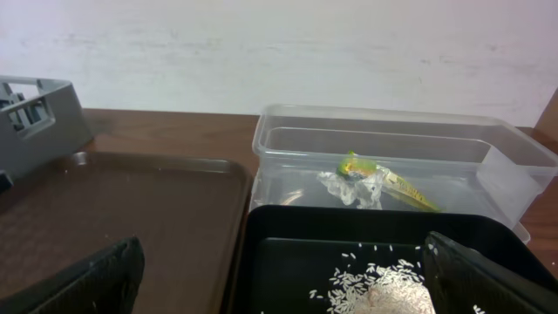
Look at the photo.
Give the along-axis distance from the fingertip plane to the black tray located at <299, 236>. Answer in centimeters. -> 18
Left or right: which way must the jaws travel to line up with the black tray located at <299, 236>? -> right
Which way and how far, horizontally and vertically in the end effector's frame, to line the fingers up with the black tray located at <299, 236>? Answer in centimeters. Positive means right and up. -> [2, -14]
